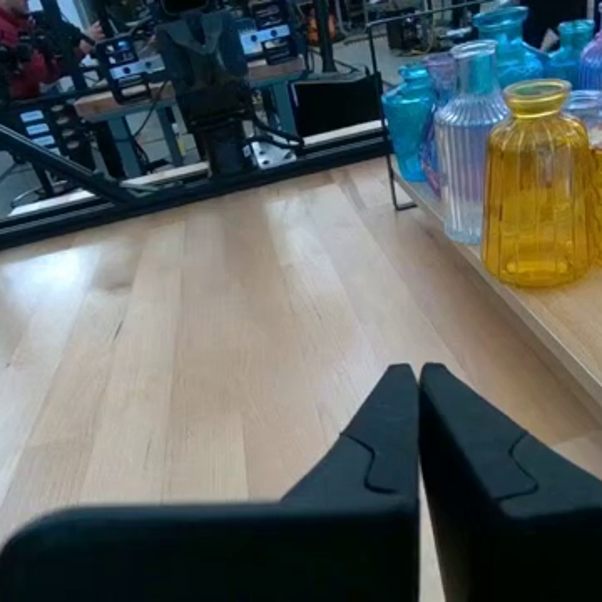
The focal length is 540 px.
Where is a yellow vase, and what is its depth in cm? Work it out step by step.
Position in the image: (535, 241)
Endpoints: (536, 81), (536, 285)
Apparent size = 285 - 81 = 204 px
Actual size ≈ 11.7 cm
Depth = focal length × actual size / apparent size = 540 × 11.7 / 204 = 31.0 cm
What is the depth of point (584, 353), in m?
0.269
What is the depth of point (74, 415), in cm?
36.9
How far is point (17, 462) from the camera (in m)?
0.338
